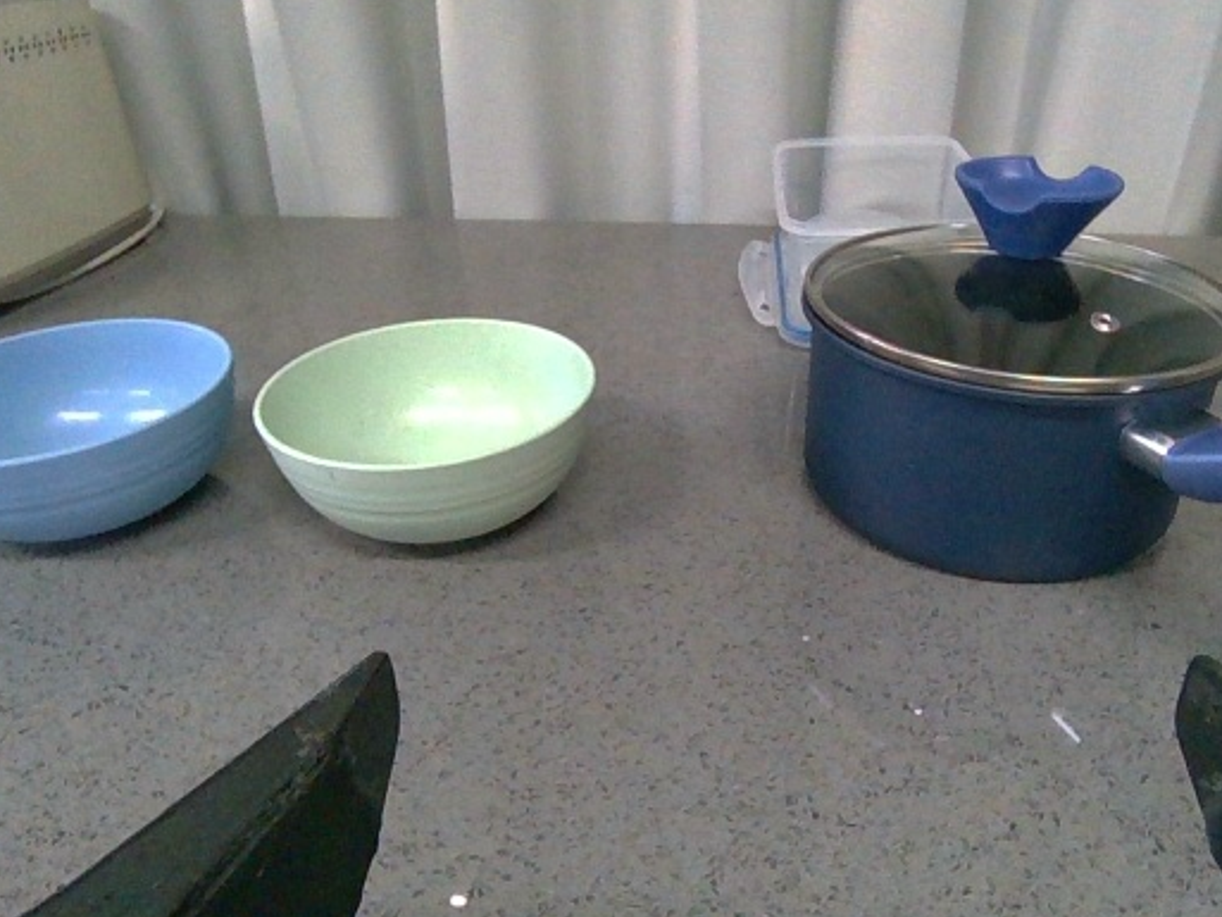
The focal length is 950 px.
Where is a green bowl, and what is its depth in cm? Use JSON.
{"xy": [429, 429], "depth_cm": 43.9}
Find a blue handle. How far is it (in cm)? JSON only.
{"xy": [1218, 465], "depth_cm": 29.4}
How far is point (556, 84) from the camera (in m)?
0.739
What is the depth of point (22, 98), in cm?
61.8
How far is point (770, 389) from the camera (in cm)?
51.2
